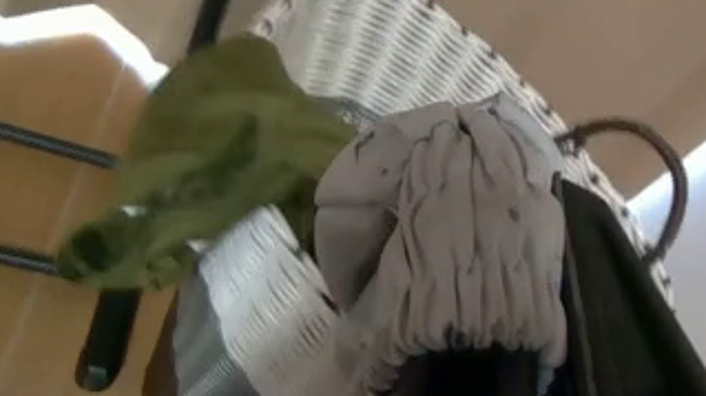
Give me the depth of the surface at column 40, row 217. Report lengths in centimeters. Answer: 82.5
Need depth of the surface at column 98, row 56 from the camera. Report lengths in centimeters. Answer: 95.0
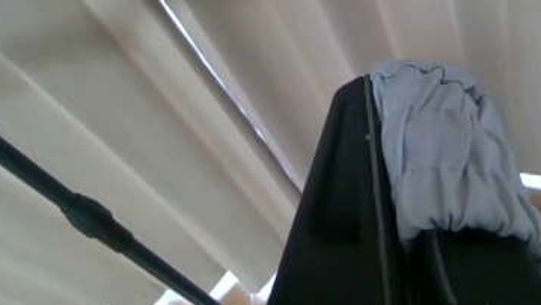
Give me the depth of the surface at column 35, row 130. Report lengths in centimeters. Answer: 84.5
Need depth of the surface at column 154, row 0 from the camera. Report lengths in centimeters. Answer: 65.1
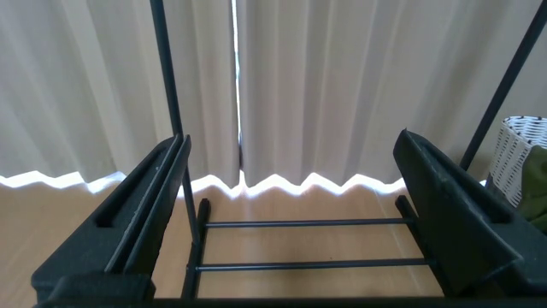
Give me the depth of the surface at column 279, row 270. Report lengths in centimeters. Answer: 83.6
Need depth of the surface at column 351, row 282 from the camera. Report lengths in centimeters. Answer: 80.7
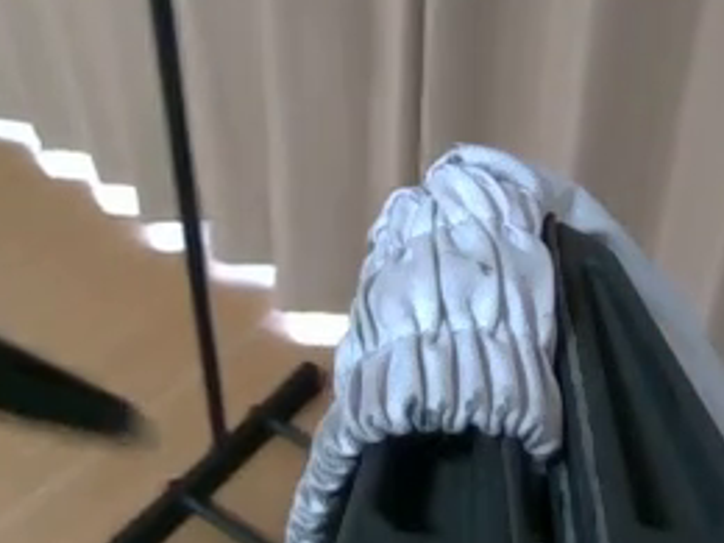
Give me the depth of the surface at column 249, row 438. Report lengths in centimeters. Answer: 117.4
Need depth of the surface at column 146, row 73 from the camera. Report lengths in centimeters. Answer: 126.3
